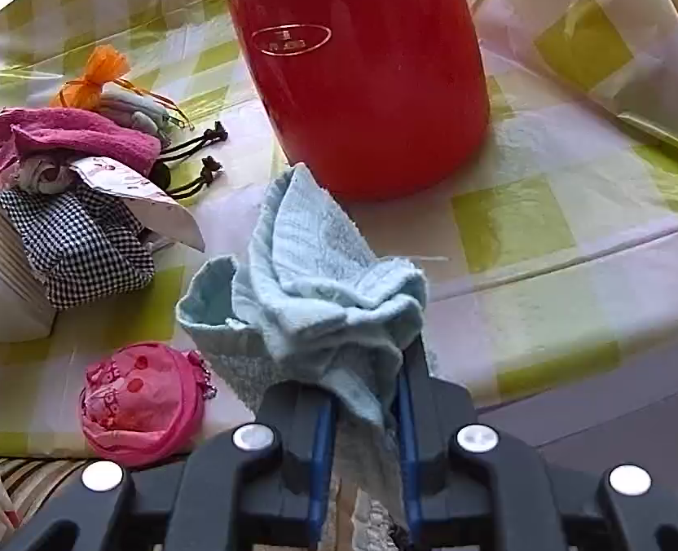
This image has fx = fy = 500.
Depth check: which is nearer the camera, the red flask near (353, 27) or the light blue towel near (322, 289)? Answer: light blue towel
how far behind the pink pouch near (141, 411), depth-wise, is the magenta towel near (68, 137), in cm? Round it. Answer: 5
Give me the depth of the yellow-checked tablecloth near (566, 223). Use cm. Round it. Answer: 24
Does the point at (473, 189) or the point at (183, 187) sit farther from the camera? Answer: point at (183, 187)
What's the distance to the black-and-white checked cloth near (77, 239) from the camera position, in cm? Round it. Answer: 26
